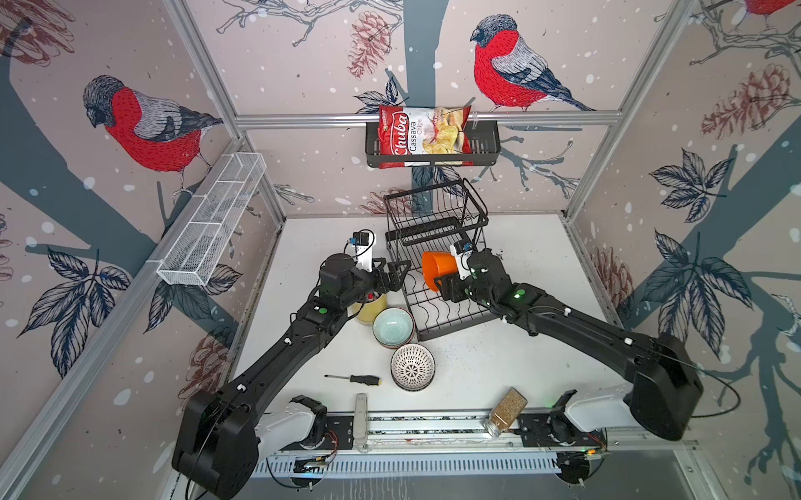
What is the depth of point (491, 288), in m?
0.614
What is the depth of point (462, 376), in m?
0.840
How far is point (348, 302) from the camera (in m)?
0.648
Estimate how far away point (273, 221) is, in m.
1.252
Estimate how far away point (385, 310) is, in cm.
87.8
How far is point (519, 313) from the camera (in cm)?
57.2
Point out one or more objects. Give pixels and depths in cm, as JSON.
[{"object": "white red patterned bowl", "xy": [410, 363], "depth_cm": 81.7}]
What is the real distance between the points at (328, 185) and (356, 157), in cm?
17.6
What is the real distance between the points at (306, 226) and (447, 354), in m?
0.734
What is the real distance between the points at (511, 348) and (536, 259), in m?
0.364
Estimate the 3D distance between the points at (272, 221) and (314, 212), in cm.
17.2
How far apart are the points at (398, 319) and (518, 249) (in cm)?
53.4
